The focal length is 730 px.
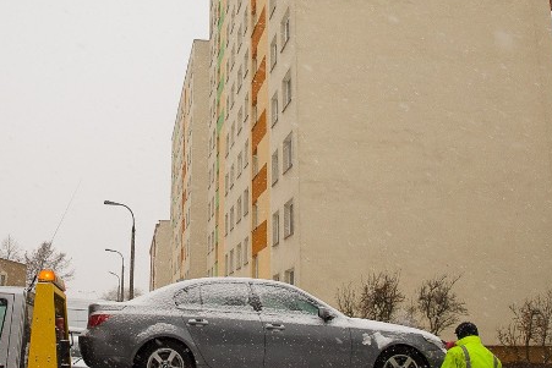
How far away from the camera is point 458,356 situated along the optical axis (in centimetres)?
838

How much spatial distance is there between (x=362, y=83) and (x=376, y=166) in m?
3.20

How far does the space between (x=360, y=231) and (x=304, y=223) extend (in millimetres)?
1984

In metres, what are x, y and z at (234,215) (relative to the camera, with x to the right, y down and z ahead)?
(-2.32, 1.74, 40.09)

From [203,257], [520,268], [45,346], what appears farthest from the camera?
[203,257]

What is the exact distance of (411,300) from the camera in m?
25.6

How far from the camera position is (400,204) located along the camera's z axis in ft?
87.1

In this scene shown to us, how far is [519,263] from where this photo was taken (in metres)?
27.1

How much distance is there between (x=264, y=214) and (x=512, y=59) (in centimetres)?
1155

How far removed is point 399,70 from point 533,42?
5.74m

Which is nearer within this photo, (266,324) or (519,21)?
(266,324)

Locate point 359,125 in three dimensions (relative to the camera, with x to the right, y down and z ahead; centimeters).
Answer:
(299, -216, 2706)

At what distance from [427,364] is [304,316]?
1585 millimetres

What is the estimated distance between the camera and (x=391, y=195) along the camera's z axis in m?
26.6

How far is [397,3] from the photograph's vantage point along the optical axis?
28.5 meters

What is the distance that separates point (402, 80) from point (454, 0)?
4090 millimetres

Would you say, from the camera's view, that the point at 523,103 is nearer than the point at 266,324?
No

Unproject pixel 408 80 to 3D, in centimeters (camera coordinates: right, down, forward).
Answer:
(487, -390, 2784)

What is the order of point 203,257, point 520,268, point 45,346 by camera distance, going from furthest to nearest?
point 203,257, point 520,268, point 45,346

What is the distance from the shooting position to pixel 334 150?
26552 mm

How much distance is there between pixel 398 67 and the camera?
27.9m

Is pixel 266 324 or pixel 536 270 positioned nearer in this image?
pixel 266 324

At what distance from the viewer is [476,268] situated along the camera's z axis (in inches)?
1044
